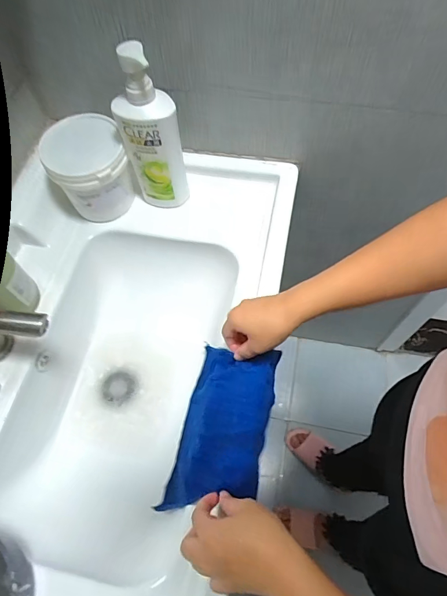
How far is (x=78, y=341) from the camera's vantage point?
0.645 m

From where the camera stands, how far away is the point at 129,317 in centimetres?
66.9

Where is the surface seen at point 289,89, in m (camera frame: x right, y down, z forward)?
(0.093, -0.296, 0.542)

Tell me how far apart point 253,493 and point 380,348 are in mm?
1015

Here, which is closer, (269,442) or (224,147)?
(224,147)

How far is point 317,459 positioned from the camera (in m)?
1.133

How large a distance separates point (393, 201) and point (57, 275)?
59.1 centimetres

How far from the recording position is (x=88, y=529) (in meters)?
0.504

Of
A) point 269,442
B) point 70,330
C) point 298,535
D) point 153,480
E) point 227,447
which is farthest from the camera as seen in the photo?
point 269,442

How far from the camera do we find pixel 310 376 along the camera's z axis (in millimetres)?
1316

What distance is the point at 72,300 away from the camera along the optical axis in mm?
636

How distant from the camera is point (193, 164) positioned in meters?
0.667

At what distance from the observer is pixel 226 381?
0.506 metres

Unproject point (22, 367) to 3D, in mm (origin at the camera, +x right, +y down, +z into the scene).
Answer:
(-297, 102, 564)

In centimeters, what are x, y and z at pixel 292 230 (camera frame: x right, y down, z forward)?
(14.0, -13.7, 77.3)

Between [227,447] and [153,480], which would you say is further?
[153,480]

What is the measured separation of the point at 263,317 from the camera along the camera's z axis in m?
0.425

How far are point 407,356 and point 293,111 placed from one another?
1.003m

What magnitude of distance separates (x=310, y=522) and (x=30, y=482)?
2.742 ft

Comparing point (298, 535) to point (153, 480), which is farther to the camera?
point (298, 535)

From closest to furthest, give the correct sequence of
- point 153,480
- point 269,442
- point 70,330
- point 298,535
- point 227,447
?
point 227,447 → point 153,480 → point 70,330 → point 298,535 → point 269,442

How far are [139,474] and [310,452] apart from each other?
0.715m

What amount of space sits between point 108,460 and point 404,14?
71.2 centimetres
